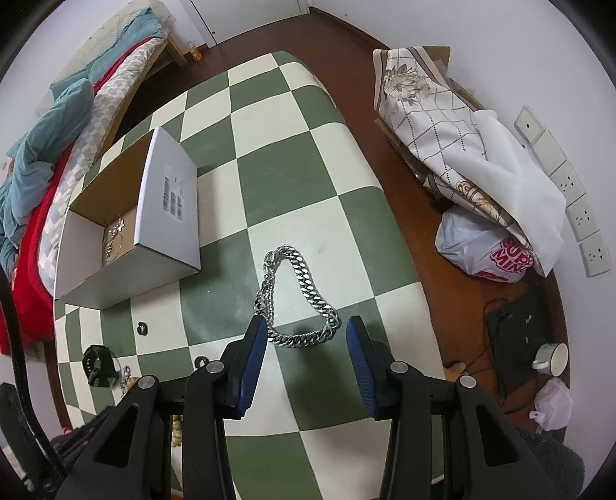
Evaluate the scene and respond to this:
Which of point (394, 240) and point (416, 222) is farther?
point (416, 222)

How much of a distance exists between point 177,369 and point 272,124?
252mm

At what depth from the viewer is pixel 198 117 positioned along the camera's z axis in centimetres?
25.2

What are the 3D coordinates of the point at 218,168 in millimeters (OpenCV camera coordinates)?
(-88, -93, 213)

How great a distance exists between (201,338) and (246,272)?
0.220 feet

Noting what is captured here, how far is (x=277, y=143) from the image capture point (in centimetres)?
20.5

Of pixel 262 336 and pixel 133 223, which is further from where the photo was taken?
pixel 133 223

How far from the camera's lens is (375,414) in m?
0.06

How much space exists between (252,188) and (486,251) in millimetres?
503

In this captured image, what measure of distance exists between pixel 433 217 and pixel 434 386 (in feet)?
2.10

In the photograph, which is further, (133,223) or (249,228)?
(133,223)

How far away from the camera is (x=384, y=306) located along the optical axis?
5.94 inches

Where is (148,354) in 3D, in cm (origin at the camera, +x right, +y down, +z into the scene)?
(-15.3, 9.0, 18.0)

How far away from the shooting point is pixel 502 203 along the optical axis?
12.16 inches

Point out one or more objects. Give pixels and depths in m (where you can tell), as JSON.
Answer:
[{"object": "bed", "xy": [46, 162]}, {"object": "checkered table", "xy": [308, 173], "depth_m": 0.189}, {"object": "heavy silver chain", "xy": [300, 277]}]

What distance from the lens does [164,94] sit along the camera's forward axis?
120.1 cm

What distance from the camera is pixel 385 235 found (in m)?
0.16

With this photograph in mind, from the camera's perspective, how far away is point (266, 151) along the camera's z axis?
0.20 m
